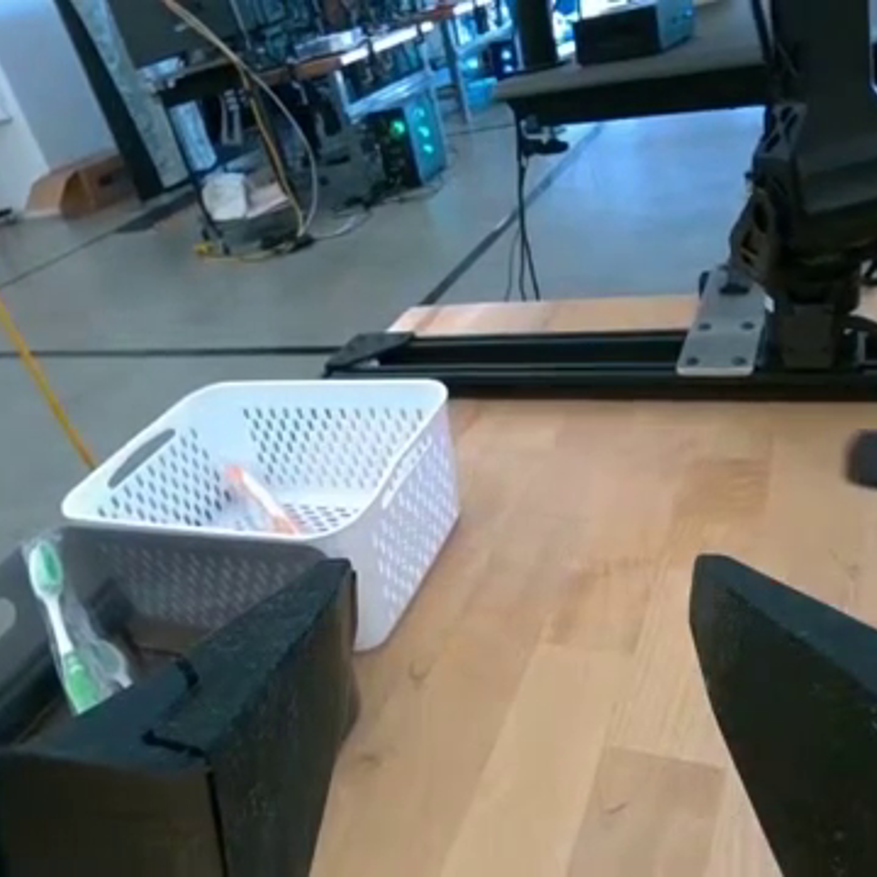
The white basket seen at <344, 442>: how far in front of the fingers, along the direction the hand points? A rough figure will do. 38 centimeters.
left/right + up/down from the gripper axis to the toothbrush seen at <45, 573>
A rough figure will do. 22 centimeters left; 14 centimeters down.
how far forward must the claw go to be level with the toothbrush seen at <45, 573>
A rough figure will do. 26 centimeters.
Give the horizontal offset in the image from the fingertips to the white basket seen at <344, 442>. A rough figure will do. 8 centimeters left.
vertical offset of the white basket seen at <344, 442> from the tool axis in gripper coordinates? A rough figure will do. 12 centimeters down.
